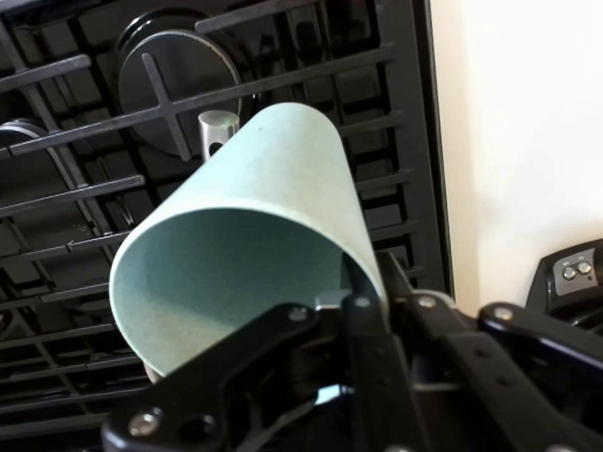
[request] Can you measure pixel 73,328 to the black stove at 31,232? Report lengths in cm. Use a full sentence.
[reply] Measured point to point, pixel 73,328 and the black stove at 31,232 are 12.3 centimetres apart.
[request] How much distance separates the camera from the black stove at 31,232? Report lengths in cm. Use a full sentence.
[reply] The camera depth at the black stove at 31,232 is 46.8 centimetres.
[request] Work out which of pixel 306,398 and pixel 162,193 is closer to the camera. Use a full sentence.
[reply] When pixel 306,398 and pixel 162,193 are compared by distance to the camera, the closer is pixel 306,398.
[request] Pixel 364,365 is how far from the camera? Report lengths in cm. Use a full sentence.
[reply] Looking through the camera, pixel 364,365 is about 9.4 centimetres away.
